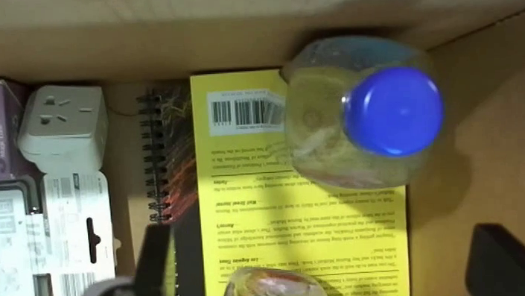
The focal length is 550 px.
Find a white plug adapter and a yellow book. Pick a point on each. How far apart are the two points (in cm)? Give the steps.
White plug adapter: pixel (62, 139), depth ≈ 34.2 cm
Yellow book: pixel (281, 223), depth ≈ 36.7 cm
Gap across the image ≈ 15.0 cm
Depth gap = 36.7 - 34.2 = 2.5 cm
Total distance = sqrt(gap across the image^2 + depth gap^2) = sqrt(15.0^2 + 2.5^2) = 15.2 cm
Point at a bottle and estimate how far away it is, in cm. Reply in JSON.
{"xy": [363, 98], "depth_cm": 18.0}
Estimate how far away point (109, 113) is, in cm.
39.1
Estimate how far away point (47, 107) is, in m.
0.354
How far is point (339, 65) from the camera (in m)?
0.218
